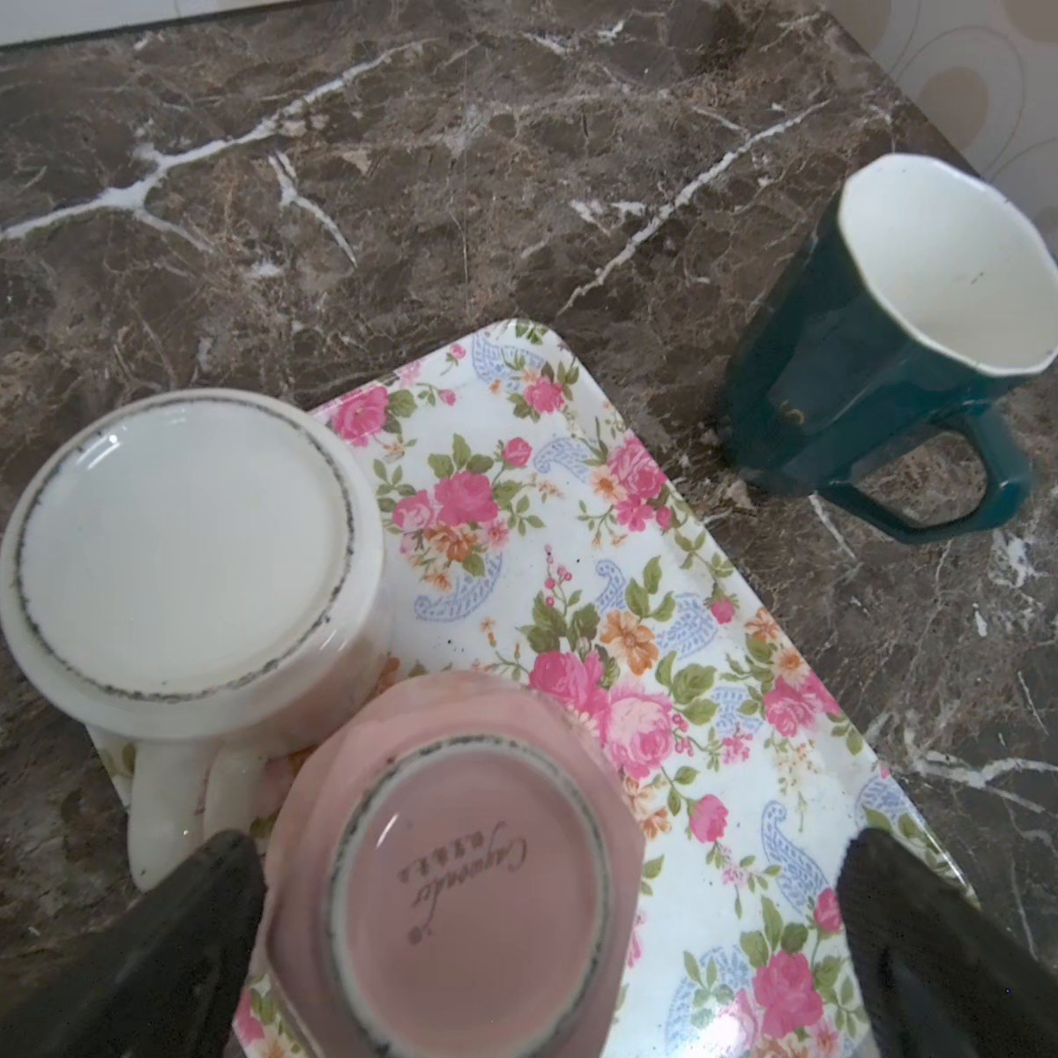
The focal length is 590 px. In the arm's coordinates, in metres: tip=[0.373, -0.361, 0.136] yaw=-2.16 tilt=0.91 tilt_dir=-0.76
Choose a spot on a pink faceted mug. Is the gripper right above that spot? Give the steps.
Pink faceted mug: at (453, 861)
Going straight down, the gripper lands at: (533, 868)
Offset right in the image ~ -0.014 m
Offset up in the image ~ 0.001 m
Image right, in the arm's axes = (cos(yaw), sin(yaw)) = (cos(-2.16), sin(-2.16)) = (-0.556, -0.831)
Image up, in the arm's axes = (-sin(yaw), cos(yaw)) = (0.831, -0.556)
Move = offset right * image right + offset up * image up = -0.014 * (-0.556, -0.831) + 0.001 * (0.831, -0.556) = (0.009, 0.011) m
Goal = tip + move = (0.373, -0.361) + (0.009, 0.011) = (0.382, -0.350) m
Distance to move = sqrt(0.009**2 + 0.011**2) = 0.014 m
Lined up (within 0.02 m)? 0.014 < 0.02, so yes
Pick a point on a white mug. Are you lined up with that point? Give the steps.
White mug: at (195, 619)
Going straight down, the gripper lands at: (533, 868)
Offset right in the image ~ -0.071 m
Offset up in the image ~ 0.044 m
Image right, in the arm's axes = (cos(yaw), sin(yaw)) = (cos(-2.16), sin(-2.16)) = (-0.556, -0.831)
Image up, in the arm's axes = (-sin(yaw), cos(yaw)) = (0.831, -0.556)
Move = offset right * image right + offset up * image up = -0.071 * (-0.556, -0.831) + 0.044 * (0.831, -0.556) = (0.076, 0.035) m
Goal = tip + move = (0.373, -0.361) + (0.076, 0.035) = (0.449, -0.326) m
Distance to move = sqrt(0.076**2 + 0.035**2) = 0.084 m
Lined up (within 0.02 m)? 0.084 >= 0.02, so no
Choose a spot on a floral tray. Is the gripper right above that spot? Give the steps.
Floral tray: at (559, 575)
Going straight down, the gripper lands at: (533, 868)
Offset right in the image ~ 0.032 m
Offset up in the image ~ 0.091 m
Image right, in the arm's axes = (cos(yaw), sin(yaw)) = (cos(-2.16), sin(-2.16)) = (-0.556, -0.831)
Image up, in the arm's axes = (-sin(yaw), cos(yaw)) = (0.831, -0.556)
Move = offset right * image right + offset up * image up = 0.032 * (-0.556, -0.831) + 0.091 * (0.831, -0.556) = (0.058, -0.077) m
Goal = tip + move = (0.373, -0.361) + (0.058, -0.077) = (0.431, -0.438) m
Distance to move = sqrt(0.058**2 + (-0.077)**2) = 0.096 m
Lined up (within 0.02 m)? 0.096 >= 0.02, so no
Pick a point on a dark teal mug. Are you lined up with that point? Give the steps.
Dark teal mug: at (923, 262)
Going straight down, the gripper lands at: (533, 868)
Offset right in the image ~ 0.145 m
Offset up in the image ~ 0.176 m
Image right, in the arm's axes = (cos(yaw), sin(yaw)) = (cos(-2.16), sin(-2.16)) = (-0.556, -0.831)
Image up, in the arm's axes = (-sin(yaw), cos(yaw)) = (0.831, -0.556)
Move = offset right * image right + offset up * image up = 0.145 * (-0.556, -0.831) + 0.176 * (0.831, -0.556) = (0.066, -0.218) m
Goal = tip + move = (0.373, -0.361) + (0.066, -0.218) = (0.439, -0.579) m
Distance to move = sqrt(0.066**2 + (-0.218)**2) = 0.228 m
Lined up (within 0.02 m)? 0.228 >= 0.02, so no
